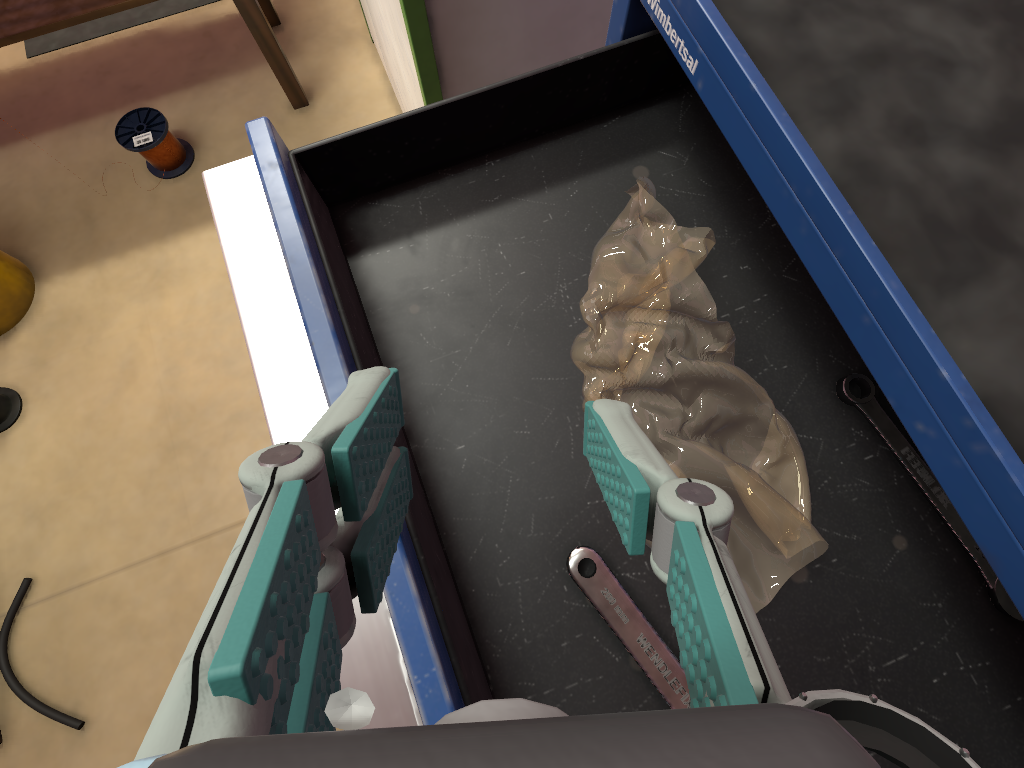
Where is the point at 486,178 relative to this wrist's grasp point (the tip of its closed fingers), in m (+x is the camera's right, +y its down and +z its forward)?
(-0.016, -0.184, 0.245)

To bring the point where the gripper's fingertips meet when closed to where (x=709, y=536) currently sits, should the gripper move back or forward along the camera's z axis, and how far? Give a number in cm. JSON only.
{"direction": "back", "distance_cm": 4.5}

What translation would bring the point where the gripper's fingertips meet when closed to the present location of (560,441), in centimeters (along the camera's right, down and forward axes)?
(3.7, 1.8, 19.1)

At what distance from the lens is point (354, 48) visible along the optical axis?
1508 mm

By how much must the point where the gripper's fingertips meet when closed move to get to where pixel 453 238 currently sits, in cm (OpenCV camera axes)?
(-4.1, -13.2, 23.2)

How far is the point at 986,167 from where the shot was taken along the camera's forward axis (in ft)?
0.81

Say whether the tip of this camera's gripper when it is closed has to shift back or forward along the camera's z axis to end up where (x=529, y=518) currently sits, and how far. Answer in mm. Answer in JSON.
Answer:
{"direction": "forward", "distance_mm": 178}

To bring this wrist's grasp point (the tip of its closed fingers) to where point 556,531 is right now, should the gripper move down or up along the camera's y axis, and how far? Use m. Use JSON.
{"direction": "down", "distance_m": 0.075}

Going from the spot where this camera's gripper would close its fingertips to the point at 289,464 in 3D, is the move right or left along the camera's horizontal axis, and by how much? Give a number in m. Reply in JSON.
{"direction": "left", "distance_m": 0.036}

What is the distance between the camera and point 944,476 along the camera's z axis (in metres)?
0.23

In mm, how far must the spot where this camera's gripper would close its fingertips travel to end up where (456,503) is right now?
193

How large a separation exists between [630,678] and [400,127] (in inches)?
15.24

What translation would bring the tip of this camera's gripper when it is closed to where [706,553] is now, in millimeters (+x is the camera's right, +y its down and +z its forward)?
(38, 9, -48)

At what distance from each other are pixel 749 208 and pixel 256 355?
0.36m

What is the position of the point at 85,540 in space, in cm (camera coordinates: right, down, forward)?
(-102.1, 37.5, 113.3)

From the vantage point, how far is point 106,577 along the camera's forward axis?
1.11 meters

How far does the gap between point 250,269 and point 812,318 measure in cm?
37.5

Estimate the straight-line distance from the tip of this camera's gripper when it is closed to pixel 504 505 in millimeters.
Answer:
190

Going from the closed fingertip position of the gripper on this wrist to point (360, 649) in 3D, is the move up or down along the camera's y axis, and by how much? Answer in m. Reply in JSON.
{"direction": "down", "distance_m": 0.104}

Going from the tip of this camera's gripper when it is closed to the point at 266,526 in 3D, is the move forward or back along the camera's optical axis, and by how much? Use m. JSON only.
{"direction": "back", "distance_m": 0.059}
